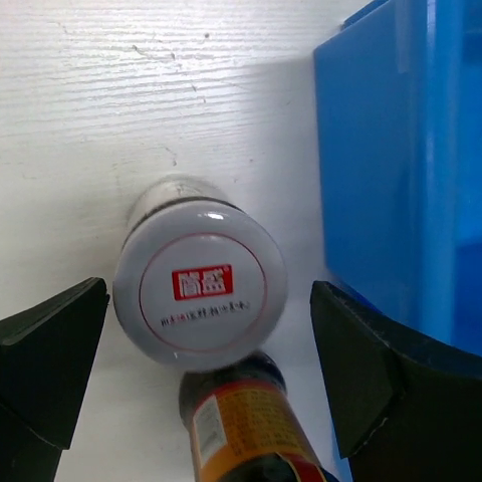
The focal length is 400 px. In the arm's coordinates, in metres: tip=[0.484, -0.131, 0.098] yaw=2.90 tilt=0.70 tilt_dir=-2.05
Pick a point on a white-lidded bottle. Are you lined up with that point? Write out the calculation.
White-lidded bottle: pixel (200, 286)
Going straight down, the gripper lands at: (206, 289)
Gap right in the image ≈ -0.003 m
Gap up in the image ≈ 0.005 m
Image right, in the arm's axes = (cos(yaw), sin(yaw)) = (cos(2.90), sin(2.90)) = (-0.971, 0.239)
Image up, in the arm's axes = (-sin(yaw), cos(yaw)) = (-0.239, -0.971)
Move = gap right × image right + gap up × image up = -0.003 × (-0.971, 0.239) + 0.005 × (-0.239, -0.971) = (0.002, -0.006) m
Goal = tip + move = (0.484, -0.131) + (0.002, -0.006) = (0.486, -0.137) m
Length of the move = √(0.002² + (-0.006)²) = 0.006 m
Lined up (within 0.02 m)? 0.006 < 0.02, so yes
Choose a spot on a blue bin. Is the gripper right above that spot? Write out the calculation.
Blue bin: pixel (434, 119)
Going straight down, the gripper lands at: (206, 289)
Gap right in the image ≈ 0.066 m
Gap up in the image ≈ 0.059 m
Image right, in the arm's axes = (cos(yaw), sin(yaw)) = (cos(2.90), sin(2.90)) = (-0.971, 0.239)
Image up, in the arm's axes = (-sin(yaw), cos(yaw)) = (-0.239, -0.971)
Move = gap right × image right + gap up × image up = 0.066 × (-0.971, 0.239) + 0.059 × (-0.239, -0.971) = (-0.078, -0.042) m
Goal = tip + move = (0.484, -0.131) + (-0.078, -0.042) = (0.406, -0.173) m
Length of the move = √((-0.078)² + (-0.042)²) = 0.089 m
Lined up (within 0.02 m)? 0.089 ≥ 0.02, so no
